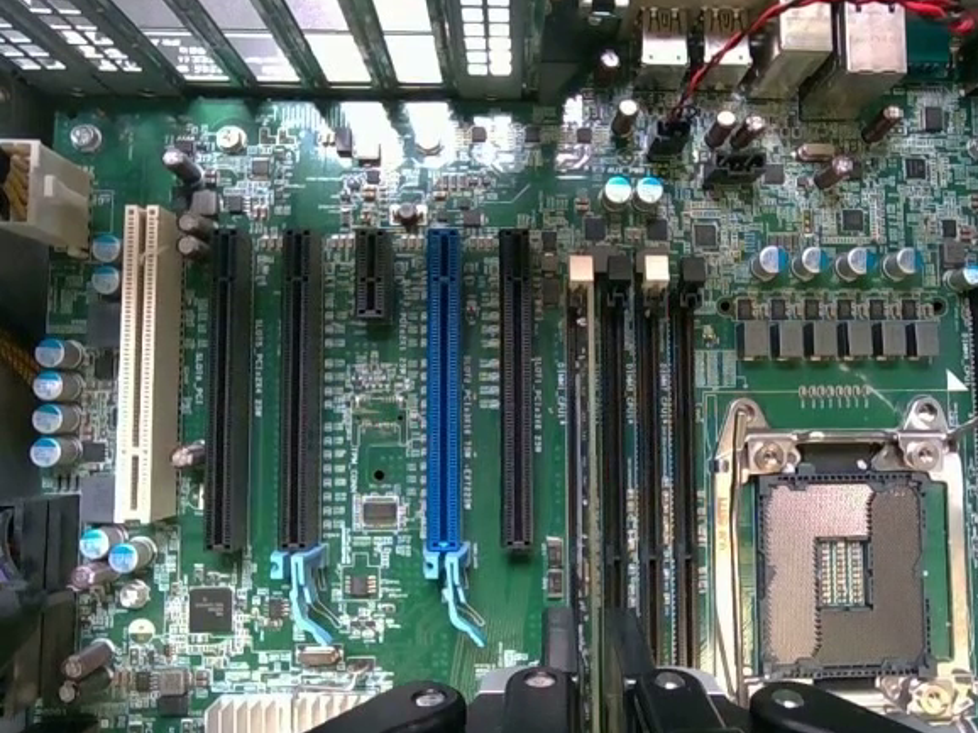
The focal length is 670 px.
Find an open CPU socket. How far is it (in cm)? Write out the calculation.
Pixel: (846, 561)
Edge pixels: (711, 566), (966, 564)
Size in the image = √((966 - 711)² + (566 - 564)²) = 255 px
Real size ≈ 7.8 cm
Distance from the camera = focal length · real size / size in the image = 670 · 7.8 / 255 = 20.5 cm
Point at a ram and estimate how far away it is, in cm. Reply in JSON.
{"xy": [593, 478], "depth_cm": 19.2}
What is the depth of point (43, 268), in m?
0.19
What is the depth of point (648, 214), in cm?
20.2
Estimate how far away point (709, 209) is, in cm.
20.3
